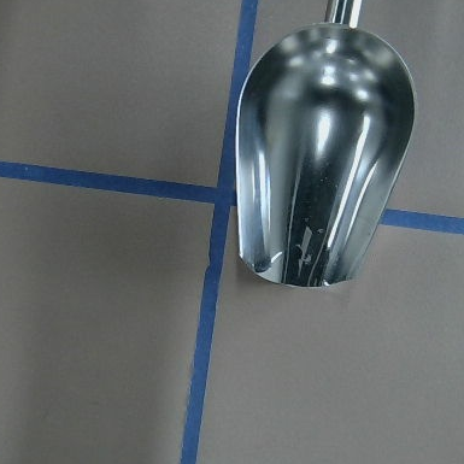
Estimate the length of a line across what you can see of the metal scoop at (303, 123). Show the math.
Physical size ≈ 9.7 cm
Opposite edges: (236, 120), (411, 130)
Apparent size = √((411 − 236)² + (130 − 120)²) = 175 px
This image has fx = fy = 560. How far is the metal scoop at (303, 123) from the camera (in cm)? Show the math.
Depth = focal length × physical size / apparent size = 560 × 9.7 / 175 = 31.0 cm
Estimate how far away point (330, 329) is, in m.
0.349
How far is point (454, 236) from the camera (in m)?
0.346
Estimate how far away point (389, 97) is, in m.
0.306
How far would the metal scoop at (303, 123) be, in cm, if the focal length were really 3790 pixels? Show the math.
Depth = focal length × physical size / apparent size = 3790 × 9.7 / 175 = 210.1 cm
